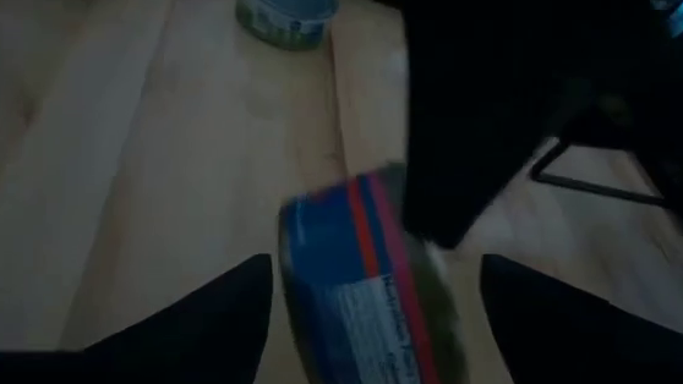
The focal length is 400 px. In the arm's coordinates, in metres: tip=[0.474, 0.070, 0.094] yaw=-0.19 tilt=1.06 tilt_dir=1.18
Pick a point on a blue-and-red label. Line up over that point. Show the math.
Blue-and-red label: pixel (361, 305)
Going straight down, the gripper lands at: (378, 270)
Gap right in the picture ≈ -0.003 m
Gap up in the picture ≈ -0.009 m
Picture right, in the arm's axes = (cos(yaw), sin(yaw)) = (cos(-0.19), sin(-0.19)) = (0.982, -0.189)
Picture up, in the arm's axes = (-sin(yaw), cos(yaw)) = (0.189, 0.982)
Move = gap right · picture right + gap up · picture up = -0.003 · (0.982, -0.189) + (-0.009) · (0.189, 0.982) = (-0.005, -0.008) m
Target = tip + move = (0.474, 0.070) + (-0.005, -0.008) = (0.469, 0.062) m
Distance to move = √((-0.005)² + (-0.008)²) = 0.009 m
Lined up to begin with (within 0.02 m)? 0.009 < 0.02, so yes
